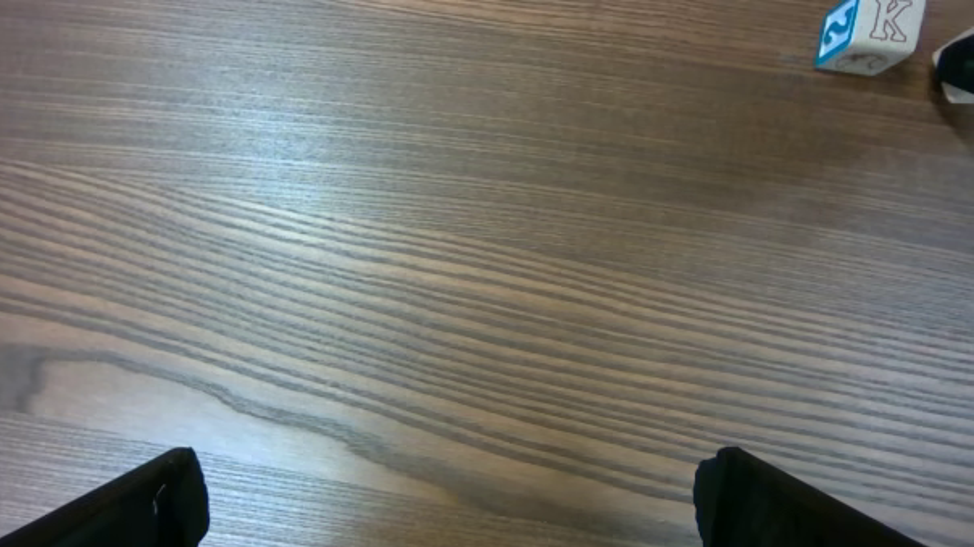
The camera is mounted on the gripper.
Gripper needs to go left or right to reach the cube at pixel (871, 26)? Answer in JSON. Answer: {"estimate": "right"}
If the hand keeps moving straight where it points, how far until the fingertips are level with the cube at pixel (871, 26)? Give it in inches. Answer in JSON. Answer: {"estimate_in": 8.3}
